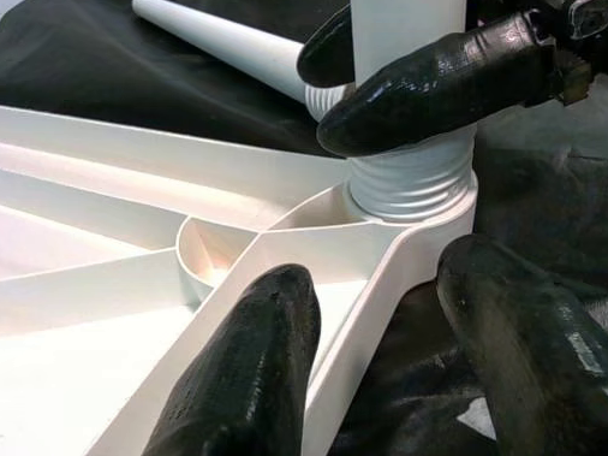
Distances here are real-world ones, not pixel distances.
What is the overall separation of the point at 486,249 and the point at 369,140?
0.212 ft

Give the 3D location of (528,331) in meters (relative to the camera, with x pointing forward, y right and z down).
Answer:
(0.066, 0.032, 0.015)

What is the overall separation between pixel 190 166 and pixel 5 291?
10.0 centimetres

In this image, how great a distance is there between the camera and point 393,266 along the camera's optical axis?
0.167 metres

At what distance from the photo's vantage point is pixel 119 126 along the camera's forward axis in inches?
10.36

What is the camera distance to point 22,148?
32.4 centimetres

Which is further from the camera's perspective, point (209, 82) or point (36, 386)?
point (209, 82)

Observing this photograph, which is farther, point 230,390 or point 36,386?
point 36,386

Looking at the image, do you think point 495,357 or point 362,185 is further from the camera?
point 362,185

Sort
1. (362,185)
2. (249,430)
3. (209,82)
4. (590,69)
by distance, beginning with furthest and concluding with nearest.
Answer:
(209,82), (362,185), (590,69), (249,430)

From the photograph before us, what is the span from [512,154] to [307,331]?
0.181m

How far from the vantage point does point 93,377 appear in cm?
18.5

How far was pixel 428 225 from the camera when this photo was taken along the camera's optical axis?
170 millimetres

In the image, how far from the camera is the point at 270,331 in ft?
0.238

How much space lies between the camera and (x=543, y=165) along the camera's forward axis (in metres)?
0.219

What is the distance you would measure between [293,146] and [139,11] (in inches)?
10.93

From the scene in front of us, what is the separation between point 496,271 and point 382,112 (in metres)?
0.070

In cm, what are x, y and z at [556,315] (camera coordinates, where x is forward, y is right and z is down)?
(6.6, 3.6, 1.3)

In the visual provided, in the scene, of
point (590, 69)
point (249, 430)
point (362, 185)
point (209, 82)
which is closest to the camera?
point (249, 430)

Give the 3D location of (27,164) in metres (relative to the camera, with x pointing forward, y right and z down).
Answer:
(0.315, -0.177, -0.041)

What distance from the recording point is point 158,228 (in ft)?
0.699

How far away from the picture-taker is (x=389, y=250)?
0.543ft

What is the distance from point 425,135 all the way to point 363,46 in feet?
0.110
